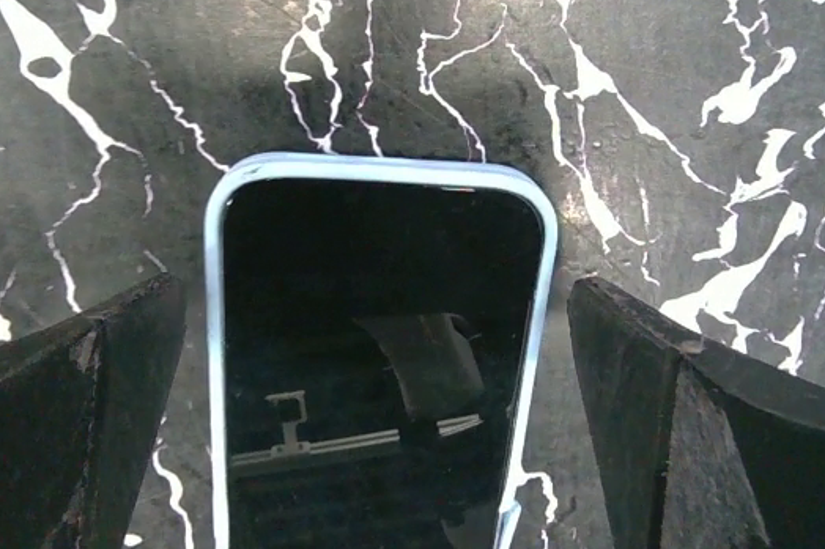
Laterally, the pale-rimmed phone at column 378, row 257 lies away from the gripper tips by 0.001 m to the right.
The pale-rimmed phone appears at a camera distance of 0.149 m.
